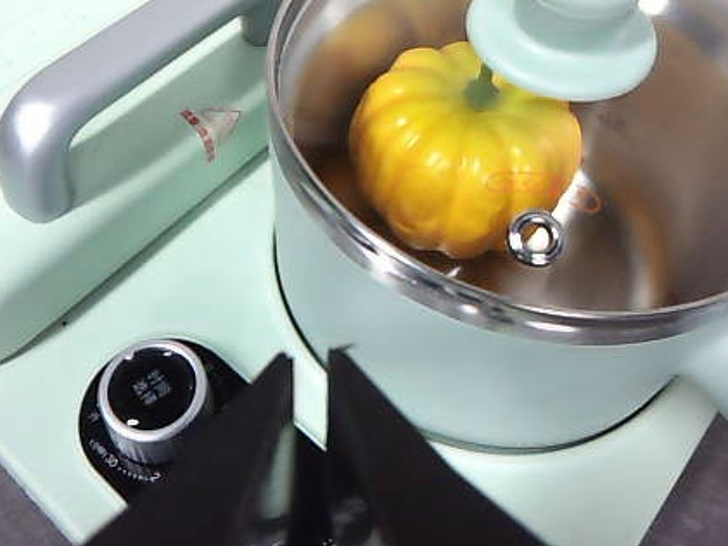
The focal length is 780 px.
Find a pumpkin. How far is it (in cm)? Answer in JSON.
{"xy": [450, 168], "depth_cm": 25.5}
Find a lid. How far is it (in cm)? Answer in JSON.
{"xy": [709, 177], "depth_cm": 25.1}
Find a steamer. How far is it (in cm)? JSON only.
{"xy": [433, 367], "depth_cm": 21.3}
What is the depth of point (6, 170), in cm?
24.5
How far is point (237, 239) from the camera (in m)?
0.29
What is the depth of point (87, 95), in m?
0.24
